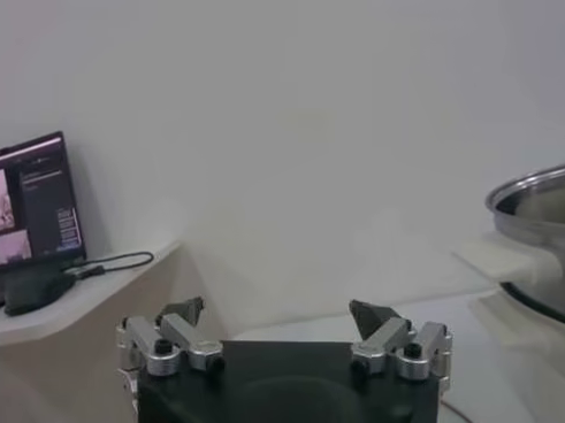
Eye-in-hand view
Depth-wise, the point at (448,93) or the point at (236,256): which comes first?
The point at (448,93).
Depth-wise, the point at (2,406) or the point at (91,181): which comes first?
The point at (91,181).
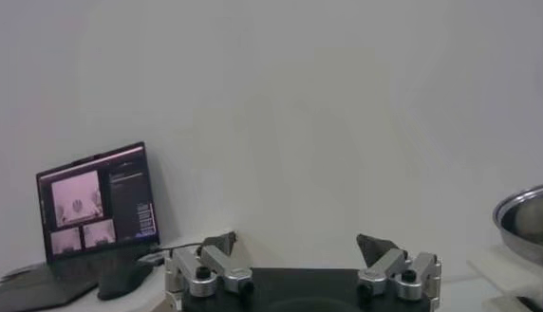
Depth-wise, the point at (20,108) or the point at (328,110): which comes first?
The point at (328,110).
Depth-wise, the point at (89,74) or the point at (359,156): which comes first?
The point at (359,156).
